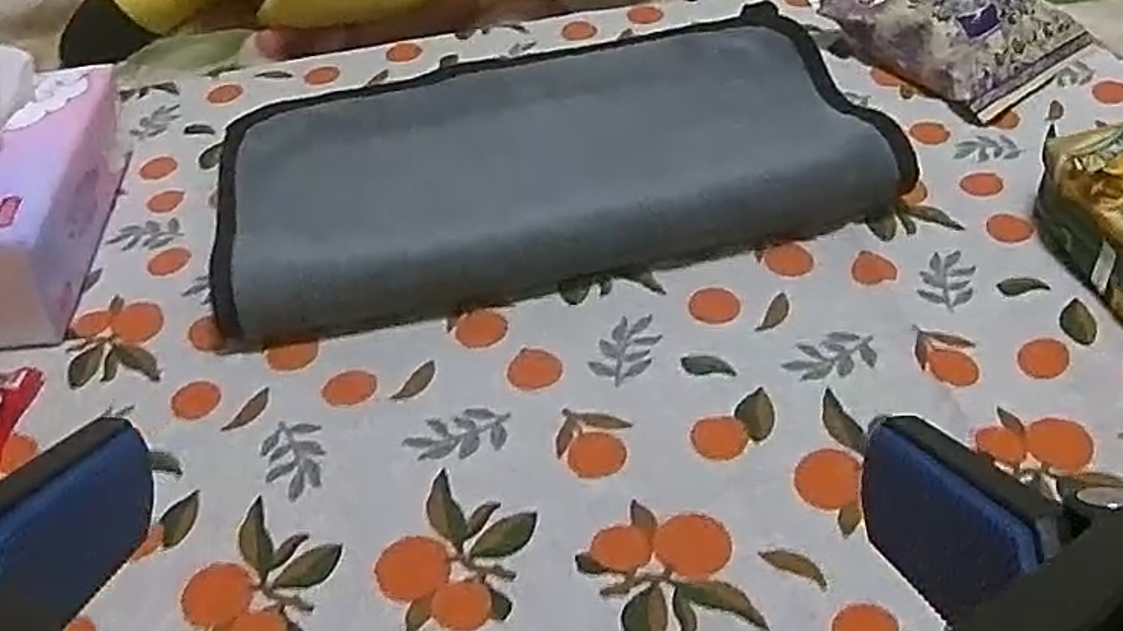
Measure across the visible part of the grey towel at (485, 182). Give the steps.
True size ~ 30.2 cm
Endpoints: (215, 237), (866, 107)
Size in the image = sqrt((866 - 215)**2 + (237 - 107)**2) = 664 px
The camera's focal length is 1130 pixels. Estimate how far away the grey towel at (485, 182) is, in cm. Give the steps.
Distance = focal length * true size / size in the image = 1130 * 30.2 / 664 = 51.4 cm
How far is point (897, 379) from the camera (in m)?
0.390
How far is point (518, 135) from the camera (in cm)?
53.2
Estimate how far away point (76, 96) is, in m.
0.520
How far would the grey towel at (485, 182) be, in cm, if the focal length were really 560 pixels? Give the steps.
Distance = focal length * true size / size in the image = 560 * 30.2 / 664 = 25.5 cm
